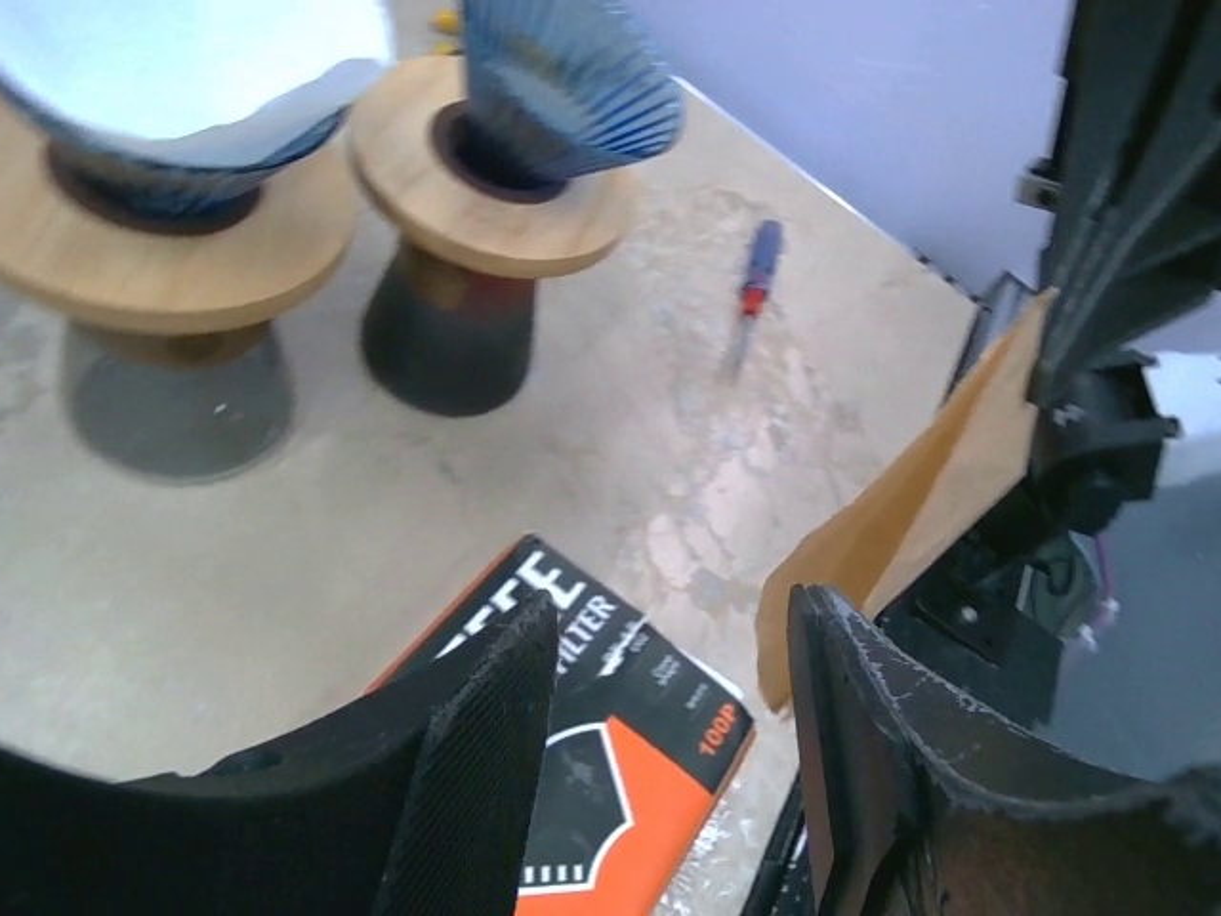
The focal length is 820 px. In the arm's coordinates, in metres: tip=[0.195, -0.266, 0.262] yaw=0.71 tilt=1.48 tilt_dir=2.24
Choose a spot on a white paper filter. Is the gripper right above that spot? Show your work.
White paper filter: at (191, 81)
Going straight down, the gripper lands at: (467, 855)
Gap right in the picture ≈ -0.124 m
Gap up in the picture ≈ 0.124 m
Picture right, in the arm's axes = (cos(yaw), sin(yaw)) = (cos(0.71), sin(0.71)) = (0.758, 0.652)
Picture up, in the arm's axes = (-sin(yaw), cos(yaw)) = (-0.652, 0.758)
Move = gap right × picture right + gap up × picture up = -0.124 × (0.758, 0.652) + 0.124 × (-0.652, 0.758) = (-0.175, 0.013) m
Target = tip + move = (0.195, -0.266) + (-0.175, 0.013) = (0.020, -0.253) m
Distance to move = √((-0.175)² + 0.013²) = 0.175 m
Lined up (within 0.02 m)? 0.175 ≥ 0.02, so no
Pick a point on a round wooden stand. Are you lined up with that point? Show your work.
Round wooden stand: at (495, 237)
Going straight down, the gripper lands at: (467, 855)
Gap right in the picture ≈ -0.048 m (measured in the arm's xy plane; from this camera angle, the point appears right of the landing spot)
Gap up in the picture ≈ 0.191 m
Picture right, in the arm's axes = (cos(yaw), sin(yaw)) = (cos(0.71), sin(0.71)) = (0.758, 0.652)
Picture up, in the arm's axes = (-sin(yaw), cos(yaw)) = (-0.652, 0.758)
Move = gap right × picture right + gap up × picture up = -0.048 × (0.758, 0.652) + 0.191 × (-0.652, 0.758) = (-0.161, 0.113) m
Target = tip + move = (0.195, -0.266) + (-0.161, 0.113) = (0.034, -0.153) m
Distance to move = √((-0.161)² + 0.113²) = 0.197 m
Lined up (within 0.02 m)? 0.197 ≥ 0.02, so no
